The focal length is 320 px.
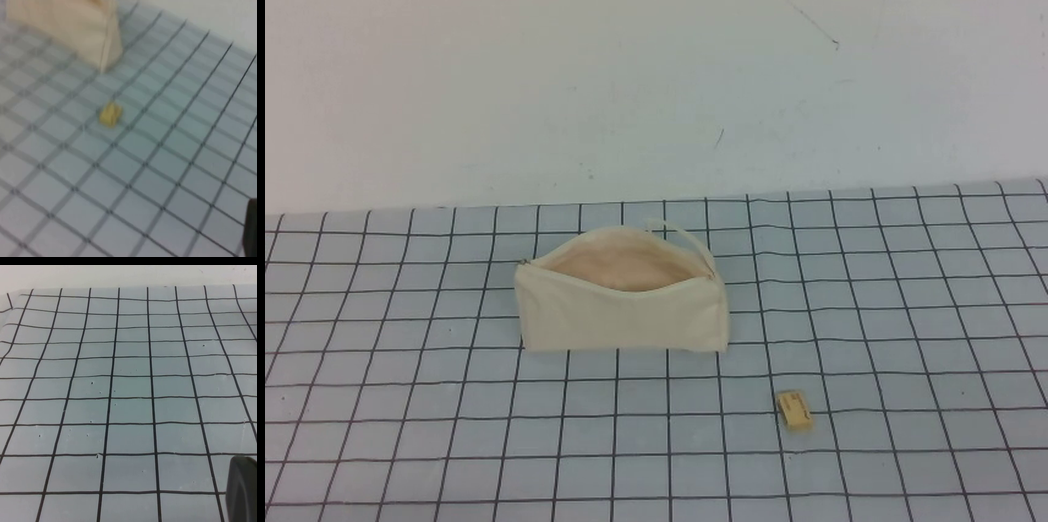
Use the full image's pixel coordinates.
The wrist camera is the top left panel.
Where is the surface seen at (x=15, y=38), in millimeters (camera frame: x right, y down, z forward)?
(-170, -136, 503)

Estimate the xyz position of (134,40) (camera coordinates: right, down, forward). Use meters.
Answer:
(0.009, -0.146, 0.542)

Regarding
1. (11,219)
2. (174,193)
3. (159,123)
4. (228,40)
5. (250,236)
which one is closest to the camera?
(250,236)

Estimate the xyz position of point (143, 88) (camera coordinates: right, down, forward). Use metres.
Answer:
(0.023, -0.059, 0.479)

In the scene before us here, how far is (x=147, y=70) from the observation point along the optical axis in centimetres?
50.4

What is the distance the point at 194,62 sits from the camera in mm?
536

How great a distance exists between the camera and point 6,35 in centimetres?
50.5

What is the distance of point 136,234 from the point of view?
34.8 cm

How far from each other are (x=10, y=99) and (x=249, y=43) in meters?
0.407

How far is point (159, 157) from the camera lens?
41.1 centimetres

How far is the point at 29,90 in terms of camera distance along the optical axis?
1.448ft

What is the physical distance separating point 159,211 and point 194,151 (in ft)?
0.334

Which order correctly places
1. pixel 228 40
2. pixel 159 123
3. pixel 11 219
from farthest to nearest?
pixel 228 40, pixel 159 123, pixel 11 219

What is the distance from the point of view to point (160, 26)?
575 mm

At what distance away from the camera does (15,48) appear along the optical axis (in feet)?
1.601

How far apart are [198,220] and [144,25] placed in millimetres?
351

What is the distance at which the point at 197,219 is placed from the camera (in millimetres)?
372

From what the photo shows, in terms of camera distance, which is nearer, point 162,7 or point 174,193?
point 174,193

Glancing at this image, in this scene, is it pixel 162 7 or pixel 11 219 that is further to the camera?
pixel 162 7

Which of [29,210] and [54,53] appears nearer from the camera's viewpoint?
[29,210]

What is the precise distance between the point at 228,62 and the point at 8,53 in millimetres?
350

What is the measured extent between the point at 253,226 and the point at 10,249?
0.278 m

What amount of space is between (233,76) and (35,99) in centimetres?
31.4
